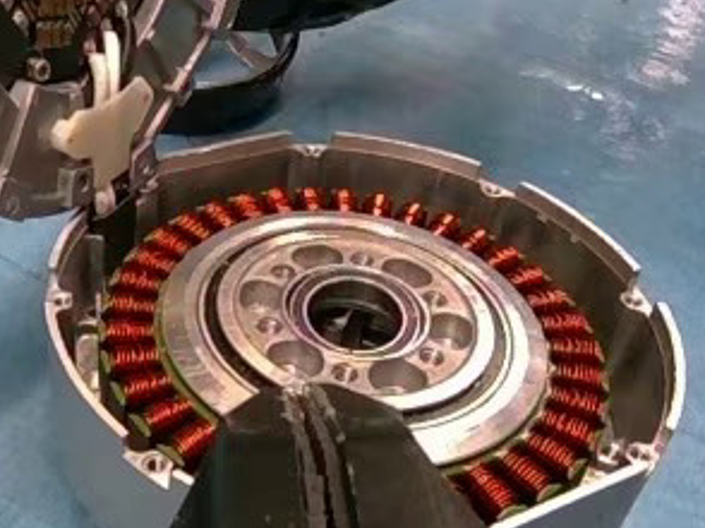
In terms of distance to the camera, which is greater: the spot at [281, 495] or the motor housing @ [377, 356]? The motor housing @ [377, 356] is further away.
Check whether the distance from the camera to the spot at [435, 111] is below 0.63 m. yep
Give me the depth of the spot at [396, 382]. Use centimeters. I'd estimate 13.9 cm.
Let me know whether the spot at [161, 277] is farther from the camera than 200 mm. nope
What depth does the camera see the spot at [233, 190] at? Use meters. It's roughly 0.173 m from the lens.
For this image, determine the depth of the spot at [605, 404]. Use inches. Roughly 5.7 in from the viewpoint.
